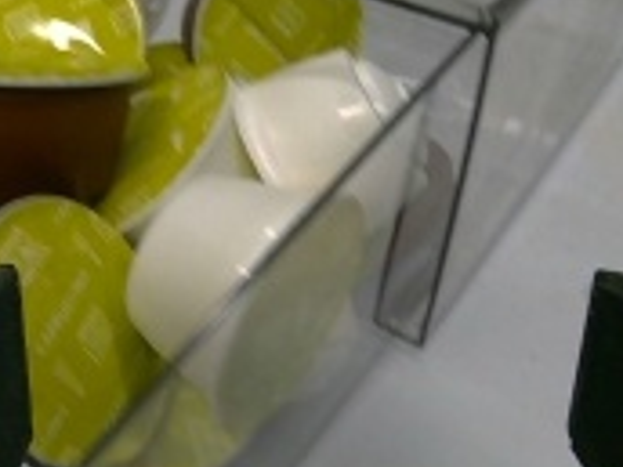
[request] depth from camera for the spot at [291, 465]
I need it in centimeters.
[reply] 20.6 cm
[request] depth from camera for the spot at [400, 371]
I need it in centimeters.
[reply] 23.7 cm
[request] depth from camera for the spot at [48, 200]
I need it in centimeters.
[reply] 15.1 cm
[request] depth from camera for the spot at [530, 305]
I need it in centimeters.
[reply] 25.7 cm
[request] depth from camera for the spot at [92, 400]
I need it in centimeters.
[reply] 14.7 cm
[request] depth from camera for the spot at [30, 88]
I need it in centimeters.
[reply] 14.6 cm
